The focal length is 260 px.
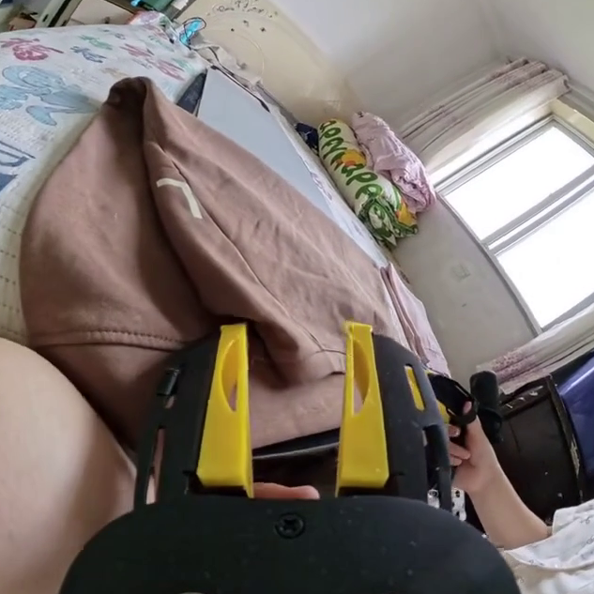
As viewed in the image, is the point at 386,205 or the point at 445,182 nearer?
the point at 386,205

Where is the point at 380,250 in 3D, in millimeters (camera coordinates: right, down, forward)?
(724, -414, 2223)

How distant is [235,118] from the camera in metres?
0.870

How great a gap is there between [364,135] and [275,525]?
9.825 feet

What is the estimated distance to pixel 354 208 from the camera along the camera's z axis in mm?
2225

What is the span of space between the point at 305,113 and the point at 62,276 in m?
3.536

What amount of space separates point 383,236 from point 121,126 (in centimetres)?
250.1

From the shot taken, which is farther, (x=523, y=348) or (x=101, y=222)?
(x=523, y=348)

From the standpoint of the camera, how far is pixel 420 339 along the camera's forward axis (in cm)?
112.7

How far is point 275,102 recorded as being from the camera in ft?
8.538

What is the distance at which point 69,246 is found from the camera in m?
0.164

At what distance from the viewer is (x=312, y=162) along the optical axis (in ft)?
6.285

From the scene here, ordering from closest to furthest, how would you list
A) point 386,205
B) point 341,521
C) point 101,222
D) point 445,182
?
point 341,521, point 101,222, point 386,205, point 445,182

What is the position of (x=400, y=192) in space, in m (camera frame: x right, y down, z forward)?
(0.960, -0.987, 2.278)

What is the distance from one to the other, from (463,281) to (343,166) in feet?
4.960

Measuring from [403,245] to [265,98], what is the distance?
2.172m

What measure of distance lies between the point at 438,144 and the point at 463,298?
189.8cm

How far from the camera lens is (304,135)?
266.2cm

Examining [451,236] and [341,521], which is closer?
[341,521]

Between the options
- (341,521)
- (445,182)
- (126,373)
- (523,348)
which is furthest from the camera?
(445,182)

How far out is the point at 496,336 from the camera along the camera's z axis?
1.780 m

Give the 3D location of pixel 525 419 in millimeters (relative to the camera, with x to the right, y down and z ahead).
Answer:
(1082, 548, 867)

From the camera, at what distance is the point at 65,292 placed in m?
0.151
